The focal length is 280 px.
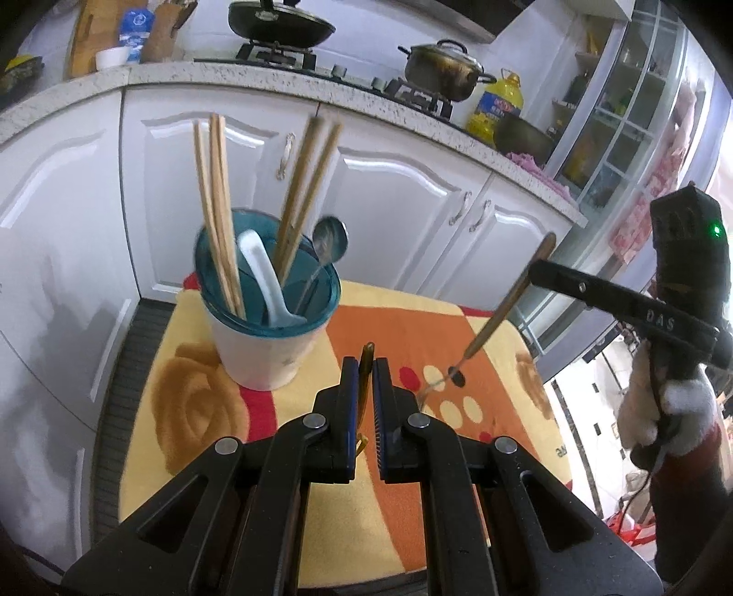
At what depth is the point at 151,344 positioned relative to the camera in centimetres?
68.3

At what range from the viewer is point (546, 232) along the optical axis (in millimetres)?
770

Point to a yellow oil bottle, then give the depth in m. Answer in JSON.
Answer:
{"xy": [496, 105], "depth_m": 0.798}

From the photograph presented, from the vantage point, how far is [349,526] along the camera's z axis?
0.642 feet

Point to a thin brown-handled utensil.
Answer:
(365,381)

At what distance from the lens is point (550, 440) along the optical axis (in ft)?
1.114

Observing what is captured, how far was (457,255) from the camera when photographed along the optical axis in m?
0.798

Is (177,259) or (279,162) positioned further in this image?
(177,259)

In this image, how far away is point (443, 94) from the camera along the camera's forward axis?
637 millimetres

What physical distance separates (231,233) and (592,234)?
1.072 metres

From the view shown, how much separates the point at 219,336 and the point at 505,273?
0.927 m

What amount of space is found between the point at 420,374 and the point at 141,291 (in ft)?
2.854

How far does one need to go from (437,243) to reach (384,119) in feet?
1.253

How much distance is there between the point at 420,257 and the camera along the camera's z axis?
78.5cm

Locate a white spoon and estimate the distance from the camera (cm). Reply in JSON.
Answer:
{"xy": [266, 279], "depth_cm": 17.4}

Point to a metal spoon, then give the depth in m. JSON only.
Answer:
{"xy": [327, 248], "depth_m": 0.246}

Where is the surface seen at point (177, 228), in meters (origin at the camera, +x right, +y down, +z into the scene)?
(-0.468, -0.181, 0.590)

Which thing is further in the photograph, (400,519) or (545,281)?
(400,519)

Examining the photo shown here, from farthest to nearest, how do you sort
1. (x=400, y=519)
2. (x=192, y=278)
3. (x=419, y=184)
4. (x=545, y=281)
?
(x=419, y=184), (x=192, y=278), (x=400, y=519), (x=545, y=281)

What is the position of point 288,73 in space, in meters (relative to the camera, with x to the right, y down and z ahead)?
(-0.133, -0.410, 0.376)

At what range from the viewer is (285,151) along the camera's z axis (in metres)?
0.502
